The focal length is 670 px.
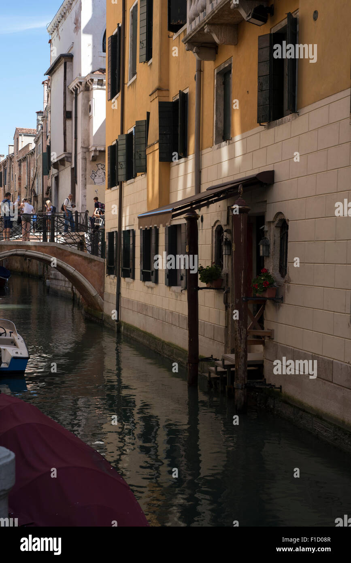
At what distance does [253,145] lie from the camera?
1032 centimetres

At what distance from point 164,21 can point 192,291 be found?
6817mm

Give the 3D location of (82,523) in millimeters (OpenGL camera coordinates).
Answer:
(-581, -1515, -4227)

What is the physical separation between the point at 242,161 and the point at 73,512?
7568 mm

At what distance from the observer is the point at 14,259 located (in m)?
51.8

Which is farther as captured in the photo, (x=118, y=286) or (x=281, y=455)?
(x=118, y=286)

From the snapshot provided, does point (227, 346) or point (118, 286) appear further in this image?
point (118, 286)

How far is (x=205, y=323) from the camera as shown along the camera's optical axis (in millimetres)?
12617

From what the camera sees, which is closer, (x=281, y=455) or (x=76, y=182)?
(x=281, y=455)

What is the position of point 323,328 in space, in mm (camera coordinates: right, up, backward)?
(1779, -563, -8125)

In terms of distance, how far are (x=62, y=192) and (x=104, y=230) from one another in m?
11.0

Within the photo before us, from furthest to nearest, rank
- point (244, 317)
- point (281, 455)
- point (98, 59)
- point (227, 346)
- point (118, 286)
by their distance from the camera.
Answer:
point (98, 59)
point (118, 286)
point (227, 346)
point (244, 317)
point (281, 455)

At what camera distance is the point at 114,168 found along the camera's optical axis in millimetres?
20844

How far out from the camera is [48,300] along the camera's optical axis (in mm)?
30359

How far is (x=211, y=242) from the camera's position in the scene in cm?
1230

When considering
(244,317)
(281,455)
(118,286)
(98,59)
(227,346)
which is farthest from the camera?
(98,59)

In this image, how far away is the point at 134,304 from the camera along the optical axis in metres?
18.2

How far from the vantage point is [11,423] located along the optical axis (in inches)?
214

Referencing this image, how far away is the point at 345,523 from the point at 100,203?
68.1 ft

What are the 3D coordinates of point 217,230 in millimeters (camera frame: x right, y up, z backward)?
(759, 924, -12172)

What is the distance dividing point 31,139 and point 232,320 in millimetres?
52806

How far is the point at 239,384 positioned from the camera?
9250 millimetres

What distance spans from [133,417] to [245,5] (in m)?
6.09
